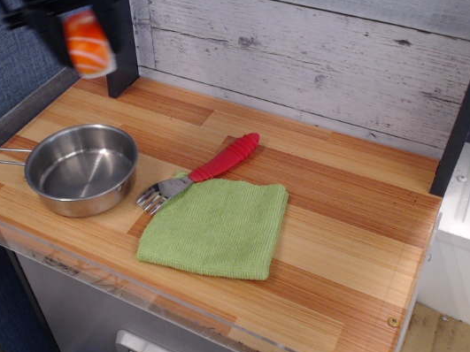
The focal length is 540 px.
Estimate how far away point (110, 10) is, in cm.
37.8
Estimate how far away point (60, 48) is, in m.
0.39
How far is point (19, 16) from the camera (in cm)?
38.0
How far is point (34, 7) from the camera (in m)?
0.37
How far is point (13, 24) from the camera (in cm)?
38.3
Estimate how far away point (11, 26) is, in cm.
38.4
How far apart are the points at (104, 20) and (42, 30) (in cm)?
4.4
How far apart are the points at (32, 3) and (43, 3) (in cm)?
0.8
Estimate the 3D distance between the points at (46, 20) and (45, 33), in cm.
0.9
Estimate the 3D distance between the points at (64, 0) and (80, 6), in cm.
1.1
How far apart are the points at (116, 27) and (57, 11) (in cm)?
4.2
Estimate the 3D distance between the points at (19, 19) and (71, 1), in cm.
3.9
